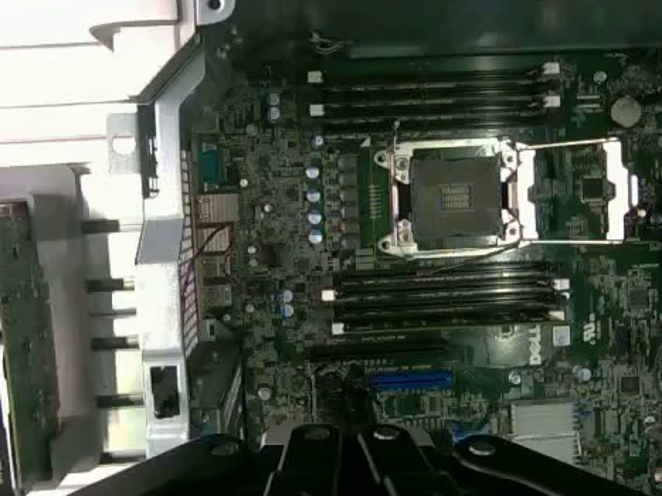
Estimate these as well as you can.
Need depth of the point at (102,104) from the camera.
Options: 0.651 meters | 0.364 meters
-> 0.364 meters
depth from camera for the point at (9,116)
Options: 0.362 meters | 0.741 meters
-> 0.362 meters
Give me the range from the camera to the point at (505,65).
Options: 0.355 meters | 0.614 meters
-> 0.355 meters
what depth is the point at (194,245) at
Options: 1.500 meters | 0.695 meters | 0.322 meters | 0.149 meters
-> 0.322 meters
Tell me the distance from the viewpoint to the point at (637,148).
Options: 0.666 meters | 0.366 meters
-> 0.366 meters
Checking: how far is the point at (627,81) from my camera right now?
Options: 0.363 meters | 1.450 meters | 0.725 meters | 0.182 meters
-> 0.363 meters
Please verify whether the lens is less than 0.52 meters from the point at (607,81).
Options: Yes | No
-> Yes
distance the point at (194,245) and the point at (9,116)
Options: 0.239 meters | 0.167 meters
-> 0.167 meters
